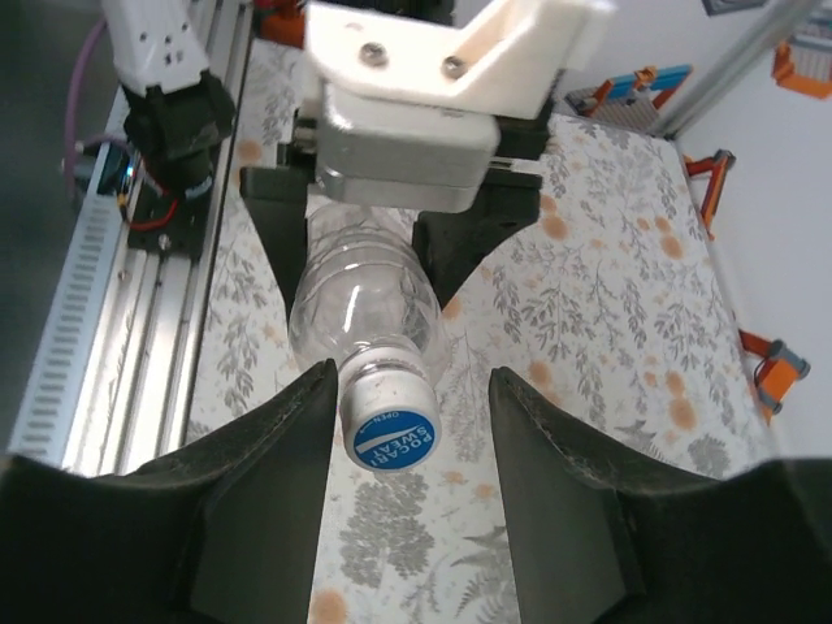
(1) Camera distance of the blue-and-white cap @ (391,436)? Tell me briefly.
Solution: 148 millimeters, roughly.
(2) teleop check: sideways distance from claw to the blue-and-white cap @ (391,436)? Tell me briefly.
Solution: 6 millimeters to the left.
